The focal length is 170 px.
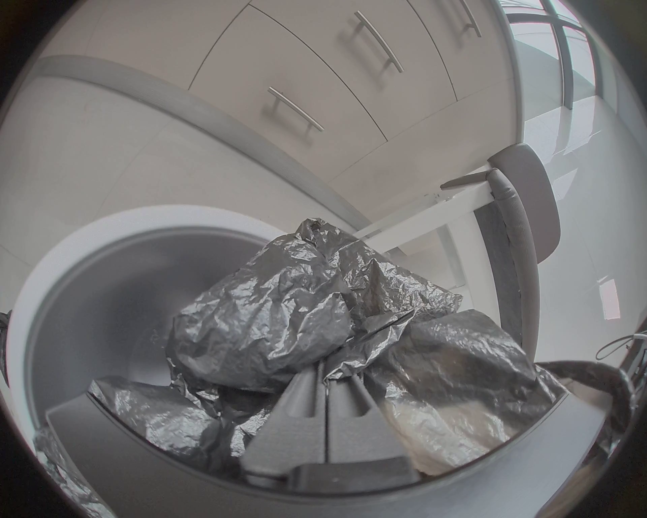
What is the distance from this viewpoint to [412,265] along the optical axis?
1021 millimetres

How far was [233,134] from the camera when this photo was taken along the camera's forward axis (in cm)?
38.4

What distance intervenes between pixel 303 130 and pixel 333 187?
21.7 cm

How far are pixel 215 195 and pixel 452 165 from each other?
0.713 meters

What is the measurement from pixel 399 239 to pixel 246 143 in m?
0.485

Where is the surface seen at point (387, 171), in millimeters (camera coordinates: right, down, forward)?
(203, -279, 495)

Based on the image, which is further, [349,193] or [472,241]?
[349,193]

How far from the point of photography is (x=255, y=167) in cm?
47.1

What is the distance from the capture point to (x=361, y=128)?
0.370 metres

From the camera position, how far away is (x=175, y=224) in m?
0.062

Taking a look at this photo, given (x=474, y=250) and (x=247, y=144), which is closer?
(x=474, y=250)

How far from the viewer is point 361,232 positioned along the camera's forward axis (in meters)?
0.630

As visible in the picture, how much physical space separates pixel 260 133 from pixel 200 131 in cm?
18.7

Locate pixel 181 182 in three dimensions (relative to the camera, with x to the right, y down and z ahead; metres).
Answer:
(-0.297, -0.160, 0.284)

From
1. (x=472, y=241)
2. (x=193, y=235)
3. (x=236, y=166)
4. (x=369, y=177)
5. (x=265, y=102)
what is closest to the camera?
(x=193, y=235)

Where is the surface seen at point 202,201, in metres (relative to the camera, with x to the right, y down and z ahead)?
(-0.257, -0.123, 0.314)

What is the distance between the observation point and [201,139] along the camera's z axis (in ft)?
1.136

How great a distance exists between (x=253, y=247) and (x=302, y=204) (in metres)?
0.523

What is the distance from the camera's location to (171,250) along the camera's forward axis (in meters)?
0.073

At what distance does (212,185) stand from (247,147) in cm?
18.7

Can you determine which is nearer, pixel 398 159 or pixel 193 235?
pixel 193 235

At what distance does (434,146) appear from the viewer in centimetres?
40.4

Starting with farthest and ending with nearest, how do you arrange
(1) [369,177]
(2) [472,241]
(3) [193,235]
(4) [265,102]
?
(1) [369,177], (4) [265,102], (2) [472,241], (3) [193,235]
